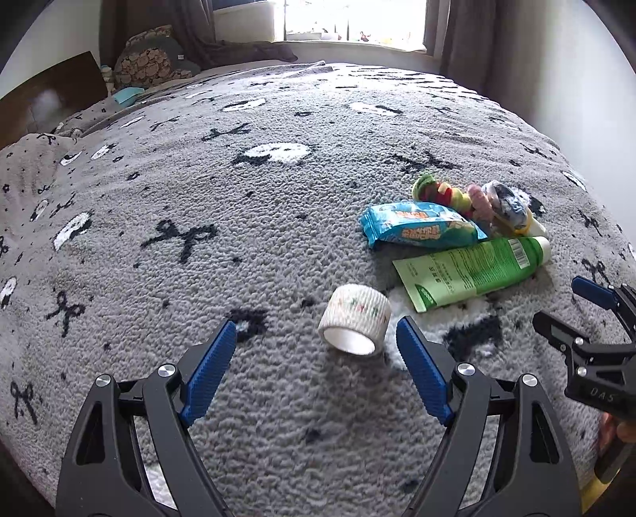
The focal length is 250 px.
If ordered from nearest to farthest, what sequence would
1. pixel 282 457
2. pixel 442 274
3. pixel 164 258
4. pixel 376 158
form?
1. pixel 282 457
2. pixel 442 274
3. pixel 164 258
4. pixel 376 158

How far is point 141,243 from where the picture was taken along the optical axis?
0.188 m

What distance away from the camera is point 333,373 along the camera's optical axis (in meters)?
0.121

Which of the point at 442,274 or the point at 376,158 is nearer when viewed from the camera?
the point at 442,274

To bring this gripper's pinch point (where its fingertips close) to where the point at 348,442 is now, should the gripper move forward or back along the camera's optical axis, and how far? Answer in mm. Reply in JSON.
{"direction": "back", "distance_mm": 34}

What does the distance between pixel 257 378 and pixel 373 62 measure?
1.631 metres

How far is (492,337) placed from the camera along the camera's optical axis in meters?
0.128

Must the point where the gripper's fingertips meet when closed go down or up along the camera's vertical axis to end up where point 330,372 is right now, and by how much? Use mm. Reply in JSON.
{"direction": "down", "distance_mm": 28}

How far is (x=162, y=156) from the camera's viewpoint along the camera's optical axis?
11.82 inches

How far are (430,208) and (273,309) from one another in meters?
0.139

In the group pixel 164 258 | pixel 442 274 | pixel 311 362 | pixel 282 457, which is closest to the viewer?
pixel 282 457

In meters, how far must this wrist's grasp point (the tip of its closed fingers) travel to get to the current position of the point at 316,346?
0.016

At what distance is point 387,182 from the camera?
0.756ft

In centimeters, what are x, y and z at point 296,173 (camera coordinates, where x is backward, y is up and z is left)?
(-24.0, 8.3, 2.2)

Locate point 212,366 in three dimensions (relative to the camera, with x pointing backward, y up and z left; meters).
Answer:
(-0.083, -0.044, 0.042)

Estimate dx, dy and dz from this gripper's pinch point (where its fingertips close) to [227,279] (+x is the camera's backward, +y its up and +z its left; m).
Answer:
(-0.031, 0.018, 0.063)

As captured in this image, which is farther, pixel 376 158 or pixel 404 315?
pixel 376 158

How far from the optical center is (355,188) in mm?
225

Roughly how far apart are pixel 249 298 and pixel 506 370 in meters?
0.179

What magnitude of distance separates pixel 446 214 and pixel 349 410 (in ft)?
0.486

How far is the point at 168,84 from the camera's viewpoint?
2.882ft

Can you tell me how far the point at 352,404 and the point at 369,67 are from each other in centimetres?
121.0

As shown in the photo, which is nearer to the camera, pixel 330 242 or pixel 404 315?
pixel 404 315

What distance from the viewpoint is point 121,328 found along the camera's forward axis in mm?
133

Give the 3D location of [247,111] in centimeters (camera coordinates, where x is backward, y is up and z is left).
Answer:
(-38.2, 26.5, 13.0)

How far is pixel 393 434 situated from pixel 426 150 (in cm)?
31.7

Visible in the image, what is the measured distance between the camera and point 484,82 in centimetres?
100.2
